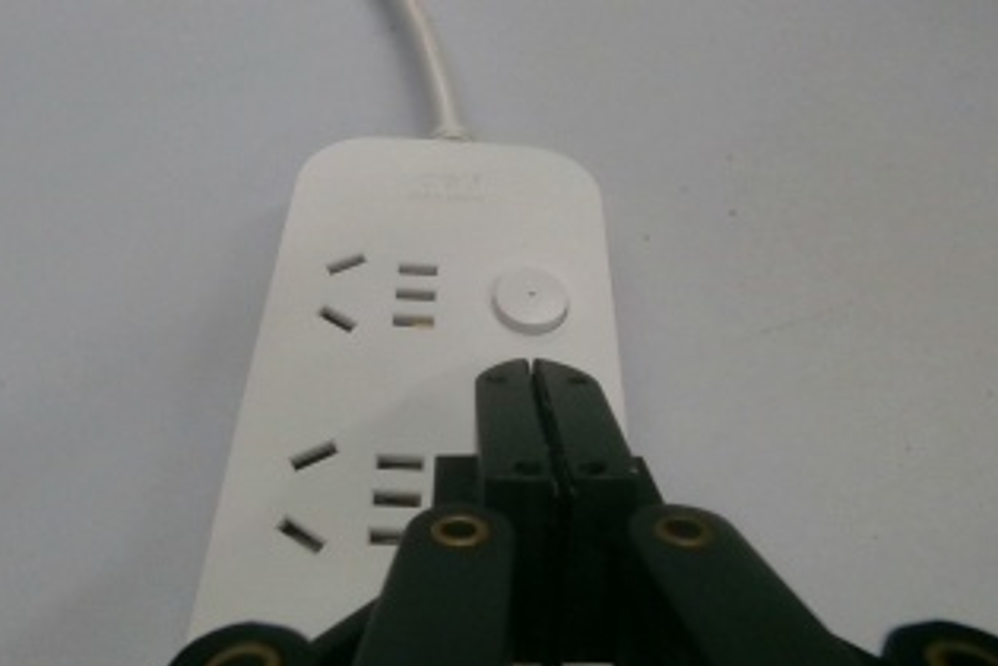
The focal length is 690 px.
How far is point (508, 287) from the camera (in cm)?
13.3
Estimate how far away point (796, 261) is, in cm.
18.4
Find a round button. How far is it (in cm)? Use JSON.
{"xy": [533, 296], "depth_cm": 13.3}
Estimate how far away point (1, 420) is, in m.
0.148
